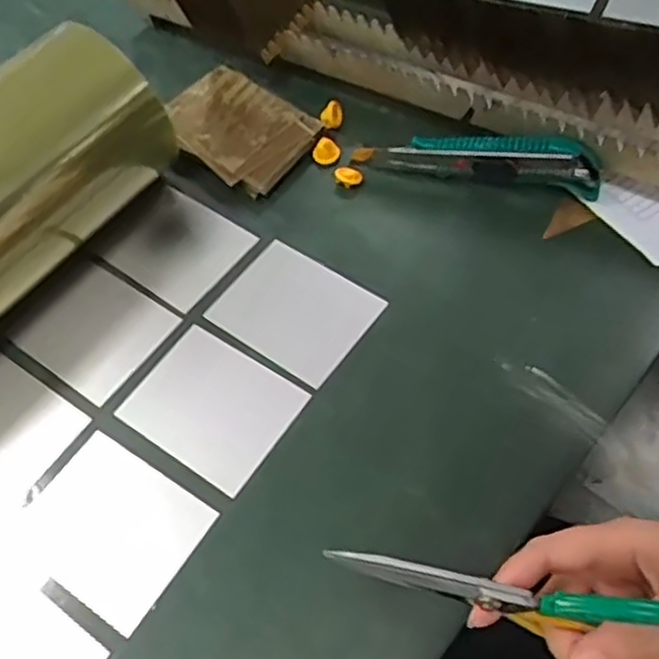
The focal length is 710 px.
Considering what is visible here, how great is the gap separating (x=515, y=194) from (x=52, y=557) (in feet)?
1.258

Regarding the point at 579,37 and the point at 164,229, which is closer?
the point at 579,37

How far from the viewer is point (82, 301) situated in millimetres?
499

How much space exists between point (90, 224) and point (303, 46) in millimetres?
215

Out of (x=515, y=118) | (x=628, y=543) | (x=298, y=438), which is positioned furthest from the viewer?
(x=515, y=118)

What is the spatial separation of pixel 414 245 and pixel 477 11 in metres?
0.160

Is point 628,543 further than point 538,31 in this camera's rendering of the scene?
No

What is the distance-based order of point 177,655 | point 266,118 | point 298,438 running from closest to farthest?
point 177,655 < point 298,438 < point 266,118

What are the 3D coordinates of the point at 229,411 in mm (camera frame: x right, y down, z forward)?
(-64, 52, 453)

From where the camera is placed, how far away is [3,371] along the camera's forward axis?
18.69 inches

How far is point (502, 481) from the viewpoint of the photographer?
1.360 feet

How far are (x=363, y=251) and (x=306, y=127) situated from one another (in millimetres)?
118

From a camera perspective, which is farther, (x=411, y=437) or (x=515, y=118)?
(x=515, y=118)

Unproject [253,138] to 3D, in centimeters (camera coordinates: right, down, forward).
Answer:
(-6.0, -15.1, 55.9)

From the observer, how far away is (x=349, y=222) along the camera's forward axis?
513mm

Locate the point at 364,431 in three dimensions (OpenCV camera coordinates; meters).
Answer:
(0.022, 0.062, 0.431)

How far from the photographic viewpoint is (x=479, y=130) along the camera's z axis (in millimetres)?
526

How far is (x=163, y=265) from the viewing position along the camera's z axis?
50.7cm

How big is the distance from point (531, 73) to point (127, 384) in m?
0.356

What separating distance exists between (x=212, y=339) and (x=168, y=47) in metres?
0.307

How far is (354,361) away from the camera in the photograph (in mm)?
450

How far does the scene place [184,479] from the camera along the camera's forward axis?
1.394 ft

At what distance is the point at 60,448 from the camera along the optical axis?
17.37 inches
